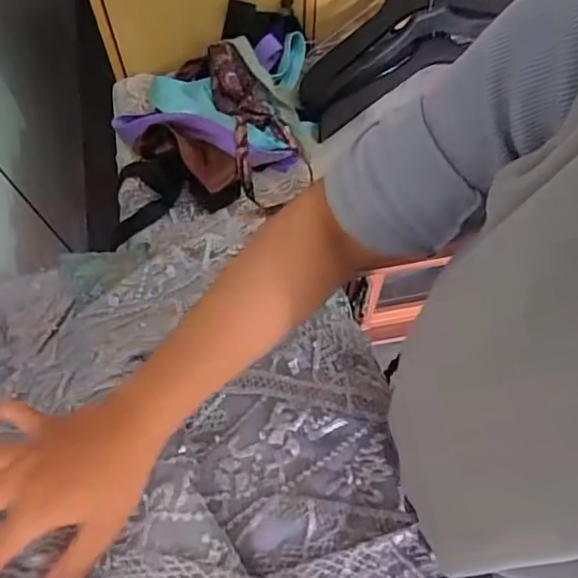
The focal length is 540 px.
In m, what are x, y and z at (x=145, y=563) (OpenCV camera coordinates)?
(-0.091, 0.170, 0.346)

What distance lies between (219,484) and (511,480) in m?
0.260

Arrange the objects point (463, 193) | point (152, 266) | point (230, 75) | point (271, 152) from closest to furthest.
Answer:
point (463, 193)
point (152, 266)
point (271, 152)
point (230, 75)

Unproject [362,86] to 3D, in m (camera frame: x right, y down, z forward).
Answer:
(0.116, -0.329, 0.867)

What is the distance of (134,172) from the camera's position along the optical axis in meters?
0.850

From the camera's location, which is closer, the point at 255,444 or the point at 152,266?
the point at 255,444

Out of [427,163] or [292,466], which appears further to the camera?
[292,466]

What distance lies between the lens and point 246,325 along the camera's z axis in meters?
0.371

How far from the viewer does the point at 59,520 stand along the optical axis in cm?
32.9

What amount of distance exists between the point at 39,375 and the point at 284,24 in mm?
721

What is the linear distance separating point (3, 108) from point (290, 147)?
2.183ft

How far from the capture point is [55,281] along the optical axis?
64.8 cm

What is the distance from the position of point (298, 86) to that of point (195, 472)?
2.386 feet

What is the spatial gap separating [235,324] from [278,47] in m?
0.696

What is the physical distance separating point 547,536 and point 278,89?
2.707 ft

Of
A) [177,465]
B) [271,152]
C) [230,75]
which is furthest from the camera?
[230,75]

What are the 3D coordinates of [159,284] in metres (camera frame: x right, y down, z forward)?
(-0.140, -0.006, 0.571)

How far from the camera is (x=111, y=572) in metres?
0.347

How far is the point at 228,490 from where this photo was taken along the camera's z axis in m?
0.435

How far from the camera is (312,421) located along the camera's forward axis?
48.8 centimetres

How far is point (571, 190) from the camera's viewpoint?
20.8 cm

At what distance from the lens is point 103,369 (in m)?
0.442

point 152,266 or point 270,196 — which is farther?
point 270,196
